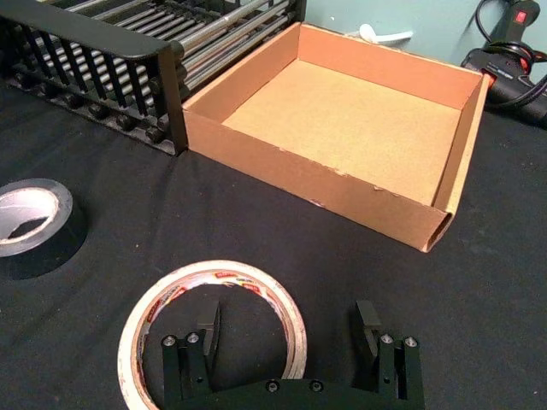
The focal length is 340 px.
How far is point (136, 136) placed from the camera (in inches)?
11.03

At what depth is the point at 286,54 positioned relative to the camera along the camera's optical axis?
365 mm

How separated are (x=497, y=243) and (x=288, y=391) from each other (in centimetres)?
19.0

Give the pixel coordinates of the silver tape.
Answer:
(33,225)

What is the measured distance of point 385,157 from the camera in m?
0.282

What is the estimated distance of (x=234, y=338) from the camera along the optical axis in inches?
7.09

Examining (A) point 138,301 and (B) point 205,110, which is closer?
(A) point 138,301

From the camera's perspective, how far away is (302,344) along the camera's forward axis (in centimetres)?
17.3

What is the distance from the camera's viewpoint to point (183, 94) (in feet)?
0.820

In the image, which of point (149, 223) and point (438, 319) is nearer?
point (438, 319)

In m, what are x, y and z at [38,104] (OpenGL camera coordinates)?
(-0.222, 0.099, -0.311)

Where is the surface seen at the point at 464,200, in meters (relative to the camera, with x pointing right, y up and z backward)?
(0.144, 0.007, -0.254)

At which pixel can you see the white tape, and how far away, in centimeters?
[234, 272], 19.9 centimeters

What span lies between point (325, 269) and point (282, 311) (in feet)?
0.135

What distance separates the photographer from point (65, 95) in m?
0.304

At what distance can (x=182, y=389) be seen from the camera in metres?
0.140

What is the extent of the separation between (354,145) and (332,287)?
0.139 m

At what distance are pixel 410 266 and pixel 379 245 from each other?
0.077 ft

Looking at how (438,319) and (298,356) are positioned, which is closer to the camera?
(298,356)
